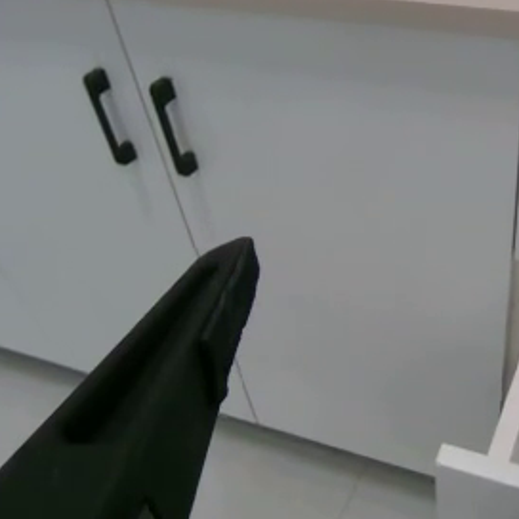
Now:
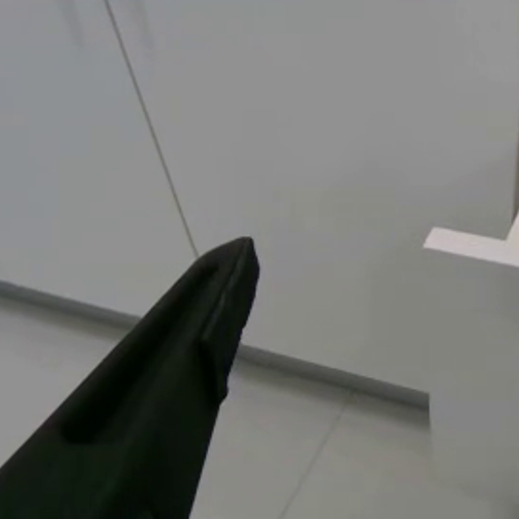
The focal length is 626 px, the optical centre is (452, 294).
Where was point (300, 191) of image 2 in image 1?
[327, 325]
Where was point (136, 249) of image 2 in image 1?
hidden
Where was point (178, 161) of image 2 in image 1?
hidden
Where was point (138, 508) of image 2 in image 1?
on the gripper
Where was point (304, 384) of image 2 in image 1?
[323, 456]
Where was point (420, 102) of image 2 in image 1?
[429, 276]
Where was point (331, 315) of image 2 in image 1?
[349, 413]
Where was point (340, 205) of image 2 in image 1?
[361, 338]
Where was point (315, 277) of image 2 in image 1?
[337, 385]
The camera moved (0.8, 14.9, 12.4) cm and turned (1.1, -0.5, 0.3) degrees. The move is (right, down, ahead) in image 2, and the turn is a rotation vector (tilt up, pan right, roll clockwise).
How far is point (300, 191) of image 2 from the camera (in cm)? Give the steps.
Same point in image 1: (327, 325)
Lens distortion: small
With the camera's turn undone = (327, 325) rotated by (-1.1, 0.5, -0.3) degrees = (333, 338)
Parallax in y = 338 - 191 = 147 px
Pixels from centre = 338 - 294 = 44 px
Depth = (focal length × move down - pixels from centre × move ahead) / parallax = (626 × 14.9 - 44 × 12.4) / 147 = (9327.4 - 545.6) / 147 = 8781.8 / 147 = 59.7 cm
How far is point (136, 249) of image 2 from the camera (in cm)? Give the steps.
Same point in image 1: hidden, so can't triangulate
Depth ≈ 72.5 cm
